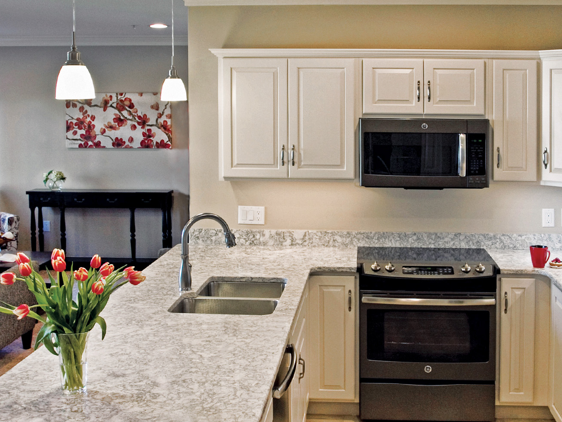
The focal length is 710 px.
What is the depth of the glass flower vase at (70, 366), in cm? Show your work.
Endpoints: (72, 333), (76, 393)
Real span ≈ 14.9 cm
Span in pixels = √((76 − 72)² + (393 − 333)²) = 60 px
Distance = focal length × real span / span in pixels = 710 × 14.9 / 60 = 176.3 cm
